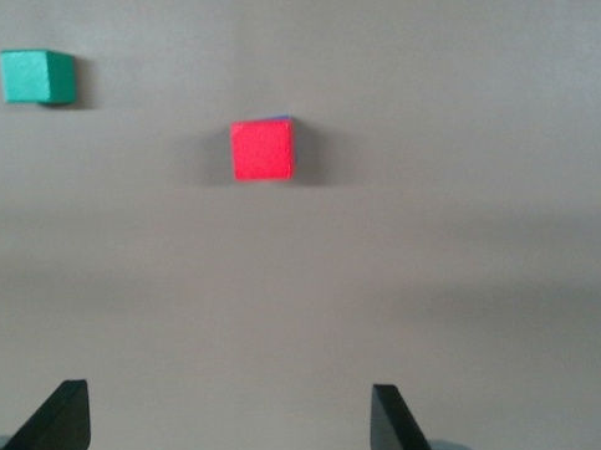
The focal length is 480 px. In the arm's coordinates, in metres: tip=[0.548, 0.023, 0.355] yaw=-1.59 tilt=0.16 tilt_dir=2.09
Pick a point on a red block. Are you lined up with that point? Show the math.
Red block: pixel (264, 149)
Spot straight below the gripper: (298, 211)
Offset right in the picture ~ -0.023 m
Offset up in the picture ~ 0.070 m
Picture right, in the arm's axes = (cos(yaw), sin(yaw)) = (cos(-1.59), sin(-1.59)) = (-0.019, -1.000)
Picture up, in the arm's axes = (-sin(yaw), cos(yaw)) = (1.000, -0.019)
Move = offset right * picture right + offset up * picture up = -0.023 * (-0.019, -1.000) + 0.070 * (1.000, -0.019) = (0.070, 0.022) m
New position = tip + move = (0.548, 0.023) + (0.070, 0.022) = (0.618, 0.045) m
Distance to move = sqrt(0.070**2 + 0.022**2) = 0.073 m
Lined up (within 0.02 m)? 0.073 >= 0.02, so no
